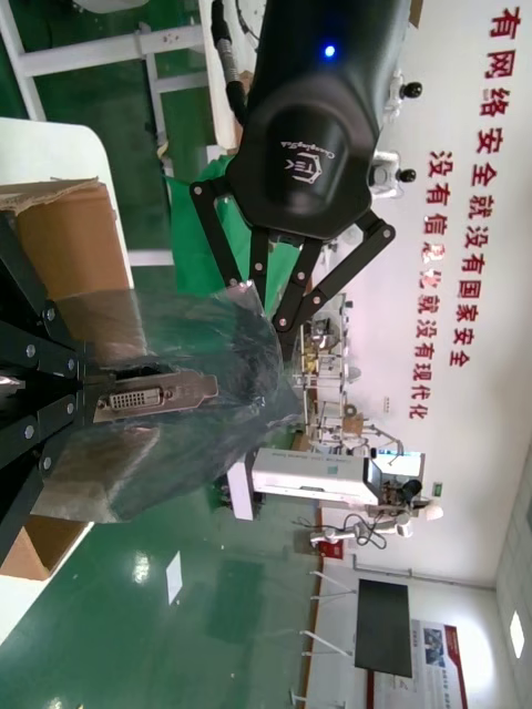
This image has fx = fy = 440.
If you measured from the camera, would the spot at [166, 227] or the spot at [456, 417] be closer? The spot at [166, 227].
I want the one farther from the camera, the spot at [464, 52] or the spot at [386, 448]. The spot at [386, 448].
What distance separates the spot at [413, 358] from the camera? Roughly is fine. 613 centimetres.
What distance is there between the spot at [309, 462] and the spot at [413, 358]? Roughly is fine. 357 centimetres.
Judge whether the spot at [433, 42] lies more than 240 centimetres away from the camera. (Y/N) Y.
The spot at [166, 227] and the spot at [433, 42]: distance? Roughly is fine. 439 centimetres.
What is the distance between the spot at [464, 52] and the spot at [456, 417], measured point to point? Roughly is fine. 454 centimetres.
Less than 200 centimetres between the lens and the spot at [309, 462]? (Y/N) N.
